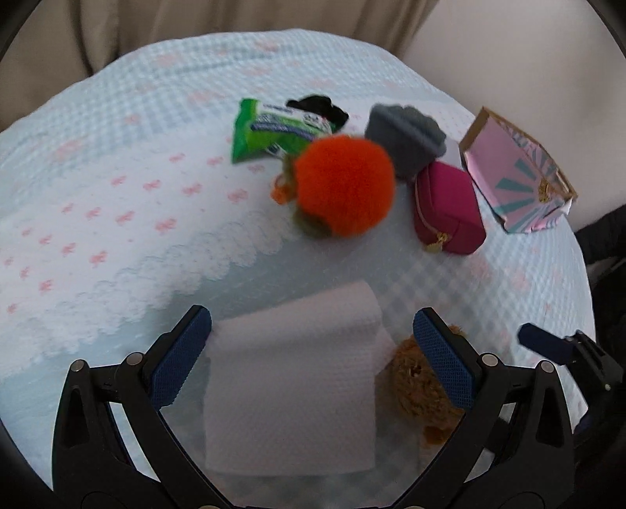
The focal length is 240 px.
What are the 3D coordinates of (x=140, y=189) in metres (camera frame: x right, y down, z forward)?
(-0.144, -0.043, 0.160)

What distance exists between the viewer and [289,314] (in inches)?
5.39

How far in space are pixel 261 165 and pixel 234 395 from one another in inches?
7.17

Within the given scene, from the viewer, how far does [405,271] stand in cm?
18.5

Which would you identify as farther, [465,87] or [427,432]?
[465,87]

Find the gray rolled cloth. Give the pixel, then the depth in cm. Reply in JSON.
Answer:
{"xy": [404, 135], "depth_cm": 19.9}

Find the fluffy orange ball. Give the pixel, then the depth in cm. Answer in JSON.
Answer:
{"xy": [344, 190], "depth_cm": 14.7}

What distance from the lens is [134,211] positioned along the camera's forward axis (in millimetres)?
149

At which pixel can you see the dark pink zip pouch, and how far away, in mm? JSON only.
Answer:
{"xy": [447, 210], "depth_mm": 187}

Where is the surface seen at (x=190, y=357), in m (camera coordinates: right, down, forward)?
(-0.051, 0.049, 0.083)

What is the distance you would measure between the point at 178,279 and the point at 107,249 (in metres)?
0.07

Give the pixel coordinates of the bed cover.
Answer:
(98,219)

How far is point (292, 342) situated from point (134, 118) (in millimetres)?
301

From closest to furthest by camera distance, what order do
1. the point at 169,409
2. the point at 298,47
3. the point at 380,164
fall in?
the point at 169,409, the point at 380,164, the point at 298,47

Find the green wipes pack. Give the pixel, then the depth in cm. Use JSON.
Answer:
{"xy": [270, 131], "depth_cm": 19.1}

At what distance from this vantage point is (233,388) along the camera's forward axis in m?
0.11

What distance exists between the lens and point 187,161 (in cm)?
18.8

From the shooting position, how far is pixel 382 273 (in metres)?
0.18

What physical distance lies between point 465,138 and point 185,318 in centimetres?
43.5

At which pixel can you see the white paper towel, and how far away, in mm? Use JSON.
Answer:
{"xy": [294, 376], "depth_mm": 118}

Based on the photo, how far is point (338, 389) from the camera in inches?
4.62

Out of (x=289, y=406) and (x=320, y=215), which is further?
(x=320, y=215)

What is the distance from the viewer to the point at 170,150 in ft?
0.63
